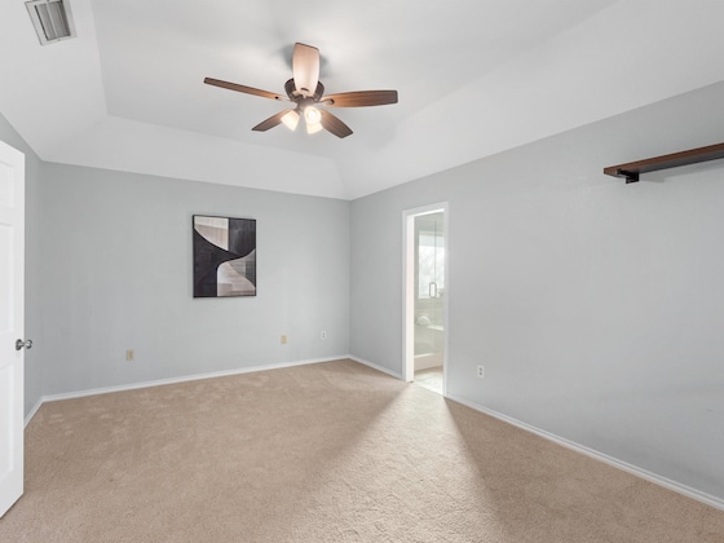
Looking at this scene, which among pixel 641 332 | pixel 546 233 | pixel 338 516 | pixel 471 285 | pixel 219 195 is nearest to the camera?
pixel 338 516

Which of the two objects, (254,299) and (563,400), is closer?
(563,400)

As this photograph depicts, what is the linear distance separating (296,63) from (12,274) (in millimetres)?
2100

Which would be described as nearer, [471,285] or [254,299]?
[471,285]

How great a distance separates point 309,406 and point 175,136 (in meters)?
3.24

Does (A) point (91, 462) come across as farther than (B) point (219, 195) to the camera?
No

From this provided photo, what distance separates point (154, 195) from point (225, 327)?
1.80 meters

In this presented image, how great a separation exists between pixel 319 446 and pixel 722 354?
2.65 meters

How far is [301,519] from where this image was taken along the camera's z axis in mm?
2018

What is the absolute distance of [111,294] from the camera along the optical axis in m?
4.03

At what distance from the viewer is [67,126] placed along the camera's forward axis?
3.31 m

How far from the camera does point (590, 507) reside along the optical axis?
7.08 ft

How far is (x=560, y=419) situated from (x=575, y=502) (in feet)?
2.76

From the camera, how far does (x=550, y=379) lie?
10.00ft

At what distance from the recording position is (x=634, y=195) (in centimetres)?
256

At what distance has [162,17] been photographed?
7.19 ft

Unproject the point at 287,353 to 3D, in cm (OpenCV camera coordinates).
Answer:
(-105, 116, 516)

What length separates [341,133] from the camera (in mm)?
3016

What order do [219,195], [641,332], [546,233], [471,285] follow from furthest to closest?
1. [219,195]
2. [471,285]
3. [546,233]
4. [641,332]

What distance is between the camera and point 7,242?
6.78ft

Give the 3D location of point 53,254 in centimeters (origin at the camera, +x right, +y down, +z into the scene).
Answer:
(-320, -18, 374)

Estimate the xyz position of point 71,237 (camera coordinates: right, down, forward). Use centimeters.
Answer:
(-308, -36, 383)

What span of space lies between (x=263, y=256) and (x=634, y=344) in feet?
13.3
